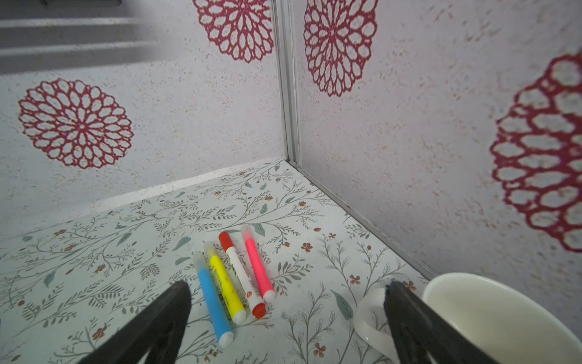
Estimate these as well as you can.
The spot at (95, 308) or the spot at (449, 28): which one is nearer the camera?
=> spot at (449, 28)
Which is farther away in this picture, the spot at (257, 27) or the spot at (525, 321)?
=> spot at (257, 27)
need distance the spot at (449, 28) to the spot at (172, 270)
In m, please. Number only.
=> 0.443
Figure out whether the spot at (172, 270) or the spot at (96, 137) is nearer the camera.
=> spot at (172, 270)
